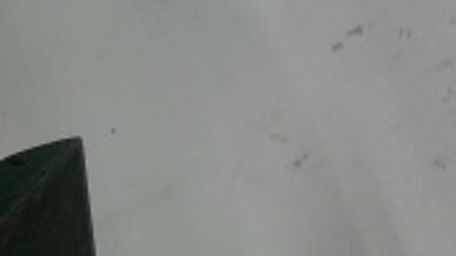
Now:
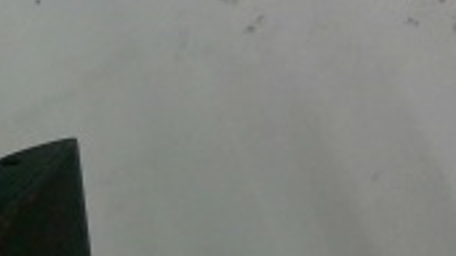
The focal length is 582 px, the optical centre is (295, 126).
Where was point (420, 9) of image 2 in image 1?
[445, 153]
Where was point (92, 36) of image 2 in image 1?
[158, 161]
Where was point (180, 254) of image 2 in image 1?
out of view
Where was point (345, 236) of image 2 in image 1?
out of view
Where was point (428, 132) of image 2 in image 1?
out of view
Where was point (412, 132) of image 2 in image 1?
out of view
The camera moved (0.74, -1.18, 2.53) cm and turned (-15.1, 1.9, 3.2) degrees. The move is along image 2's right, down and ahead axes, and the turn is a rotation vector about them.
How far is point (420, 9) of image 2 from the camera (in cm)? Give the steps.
Same point in image 1: (445, 153)
Lens distortion: small
Without the rotation = (445, 153) rotated by (15.1, -1.9, -3.2) degrees = (425, -10)
Shift in y = -10 − 9 = -19 px
Pixels from centre = -10 − 126 = -136 px
Depth = (focal length × move down − pixels from centre × move ahead) / shift = (582 × (-1.18) − (-136) × 2.53) / (-19) = (-686.76 − (-344.08)) / (-19) = -342.68 / (-19) = 18.0 cm
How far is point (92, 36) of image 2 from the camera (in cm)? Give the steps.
Same point in image 1: (158, 161)
Lens distortion: small
Without the rotation = (158, 161) rotated by (15.1, -1.9, -3.2) degrees = (133, 14)
Shift in x = 133 − 92 = 41 px
Pixels from centre = 133 − 295 = -162 px
Depth = (focal length × move right − pixels from centre × move ahead) / shift = (582 × 0.74 − (-162) × 2.53) / 41 = (430.68 − (-409.86)) / 41 = 840.54 / 41 = 20.5 cm
